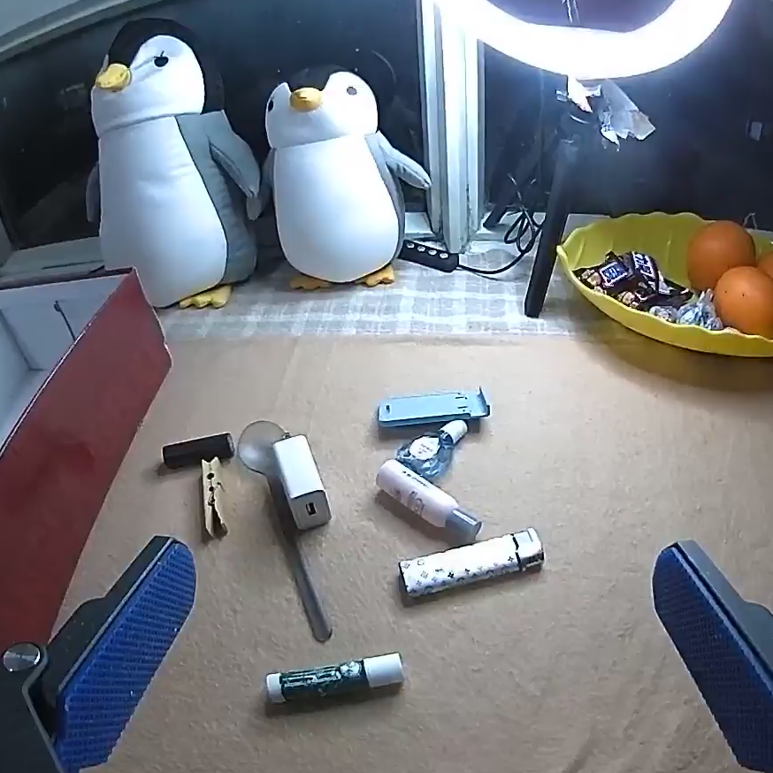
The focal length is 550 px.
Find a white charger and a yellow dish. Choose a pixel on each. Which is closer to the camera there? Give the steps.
White charger: pixel (298, 474), depth ≈ 31.9 cm
Yellow dish: pixel (662, 234), depth ≈ 52.0 cm
Comparison: 31.9 < 52.0
Answer: white charger
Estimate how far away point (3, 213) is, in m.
0.616
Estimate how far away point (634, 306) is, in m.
0.449
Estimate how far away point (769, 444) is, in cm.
35.3
